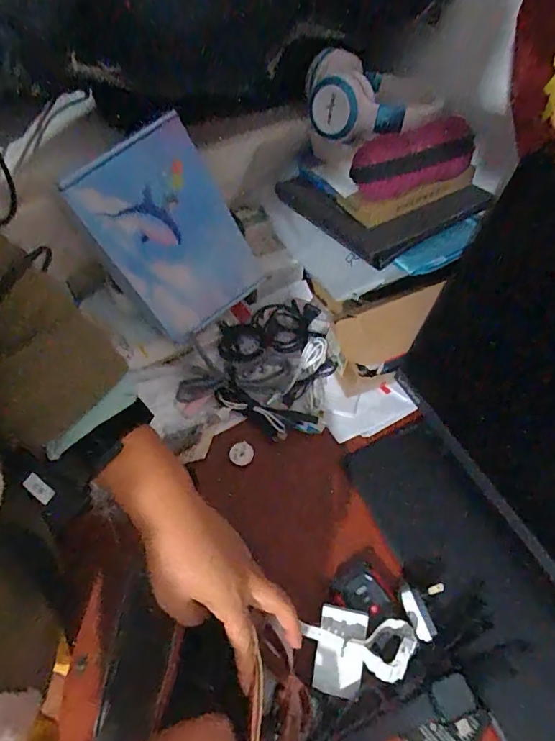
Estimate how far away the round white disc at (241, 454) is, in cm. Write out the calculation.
Endpoints: (243, 440), (243, 467)
True size ≈ 3.6 cm
Size in the image = 467 - 440 = 27 px
Focal length ≈ 470 px
Depth = focal length * true size / size in the image = 470 * 3.6 / 27 = 62.7 cm
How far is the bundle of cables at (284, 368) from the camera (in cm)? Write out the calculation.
Endpoints: (276, 303), (276, 438)
True size ≈ 20.2 cm
Size in the image = 438 - 303 = 135 px
Depth = focal length * true size / size in the image = 470 * 20.2 / 135 = 70.3 cm
